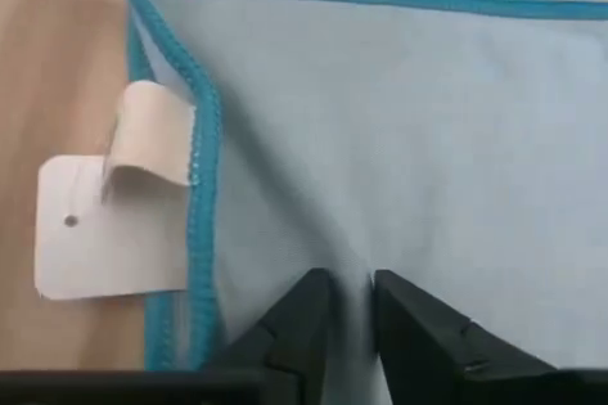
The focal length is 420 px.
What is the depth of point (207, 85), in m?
0.115
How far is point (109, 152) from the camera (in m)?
0.103
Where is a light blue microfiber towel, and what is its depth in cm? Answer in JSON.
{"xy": [460, 135], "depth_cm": 13.4}
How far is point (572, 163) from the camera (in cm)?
14.0
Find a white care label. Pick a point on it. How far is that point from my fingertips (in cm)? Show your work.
Where the fingertips would meet: pixel (351, 284), depth: about 10.9 cm
White care label: pixel (112, 198), depth: about 10.7 cm
Forward = object depth - fingertip depth = 10.7 - 10.9 = -0.2 cm
Right of the fingertips: about -6.1 cm
Down from the fingertips: about -2.2 cm
Total distance = sqrt(forward^2 + right^2 + down^2) = sqrt((-0.2)^2 + (-6.1)^2 + (-2.2)^2) = 6.5 cm
